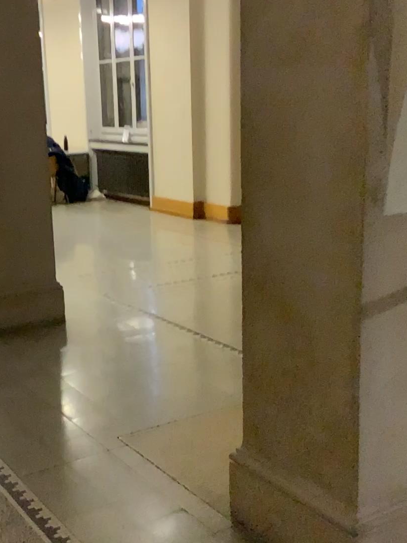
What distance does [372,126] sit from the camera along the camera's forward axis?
6.83ft

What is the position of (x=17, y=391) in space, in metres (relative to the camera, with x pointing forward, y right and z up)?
(4.07, -0.96, -0.62)

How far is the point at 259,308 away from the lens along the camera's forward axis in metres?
2.54

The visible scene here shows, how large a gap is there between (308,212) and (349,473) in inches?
30.6

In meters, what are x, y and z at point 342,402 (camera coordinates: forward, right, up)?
(2.33, 0.41, -0.38)

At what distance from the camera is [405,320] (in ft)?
7.54

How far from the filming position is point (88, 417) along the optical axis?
3.71 metres

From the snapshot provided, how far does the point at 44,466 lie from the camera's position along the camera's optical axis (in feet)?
10.6

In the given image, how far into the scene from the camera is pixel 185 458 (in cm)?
330

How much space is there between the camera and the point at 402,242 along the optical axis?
225cm

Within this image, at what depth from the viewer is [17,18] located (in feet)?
15.9

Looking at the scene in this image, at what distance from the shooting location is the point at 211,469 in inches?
126

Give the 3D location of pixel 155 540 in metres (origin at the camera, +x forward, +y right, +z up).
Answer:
(2.68, -0.16, -0.91)

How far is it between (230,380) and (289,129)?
221cm
